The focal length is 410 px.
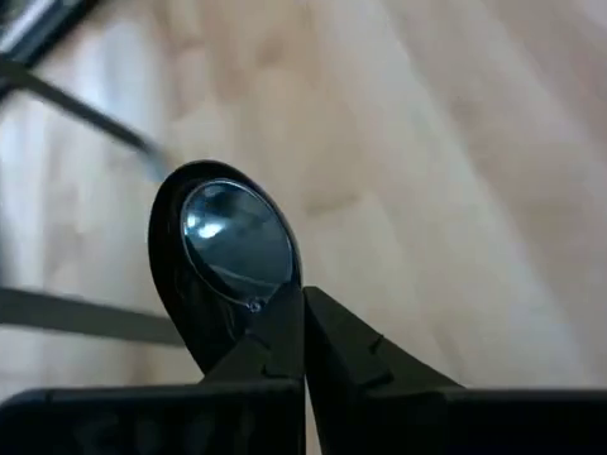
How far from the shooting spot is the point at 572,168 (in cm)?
22.1

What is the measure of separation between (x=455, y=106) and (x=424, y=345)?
14.6 centimetres

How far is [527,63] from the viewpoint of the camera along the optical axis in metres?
0.25

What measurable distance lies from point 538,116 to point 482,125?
28 mm

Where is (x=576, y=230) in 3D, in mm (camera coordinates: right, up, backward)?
(132, -2, -210)

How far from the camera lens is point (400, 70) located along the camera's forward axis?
0.28 m

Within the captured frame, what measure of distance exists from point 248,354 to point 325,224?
0.654 ft

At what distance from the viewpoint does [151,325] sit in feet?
0.55

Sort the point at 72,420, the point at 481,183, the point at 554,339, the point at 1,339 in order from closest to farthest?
the point at 72,420
the point at 554,339
the point at 481,183
the point at 1,339

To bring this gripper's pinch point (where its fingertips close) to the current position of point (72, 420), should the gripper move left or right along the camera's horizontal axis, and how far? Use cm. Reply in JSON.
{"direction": "left", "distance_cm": 2.1}

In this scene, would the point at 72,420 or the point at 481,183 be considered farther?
the point at 481,183

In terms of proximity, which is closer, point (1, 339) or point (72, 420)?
point (72, 420)

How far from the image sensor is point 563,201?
0.22 m

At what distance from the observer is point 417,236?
235 millimetres

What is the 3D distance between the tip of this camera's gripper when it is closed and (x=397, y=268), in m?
0.13

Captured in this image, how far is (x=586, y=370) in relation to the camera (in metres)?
0.18

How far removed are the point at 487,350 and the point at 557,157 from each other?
0.11 m

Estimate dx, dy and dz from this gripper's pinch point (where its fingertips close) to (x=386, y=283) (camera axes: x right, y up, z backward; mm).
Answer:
(45, -11, -124)

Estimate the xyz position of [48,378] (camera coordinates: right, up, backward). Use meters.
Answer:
(-0.227, -0.135, -0.343)

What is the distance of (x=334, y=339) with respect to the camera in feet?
0.26

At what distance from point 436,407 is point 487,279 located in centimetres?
19.1

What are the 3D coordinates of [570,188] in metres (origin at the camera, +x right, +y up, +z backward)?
(0.135, 0.019, -0.218)

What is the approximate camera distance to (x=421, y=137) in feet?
0.85

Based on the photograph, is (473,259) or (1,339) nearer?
(473,259)

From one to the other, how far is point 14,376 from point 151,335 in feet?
1.00

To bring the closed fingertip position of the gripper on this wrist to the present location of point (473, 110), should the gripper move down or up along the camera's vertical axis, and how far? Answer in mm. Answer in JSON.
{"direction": "up", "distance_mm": 90}

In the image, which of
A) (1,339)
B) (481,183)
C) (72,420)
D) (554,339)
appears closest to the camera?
(72,420)
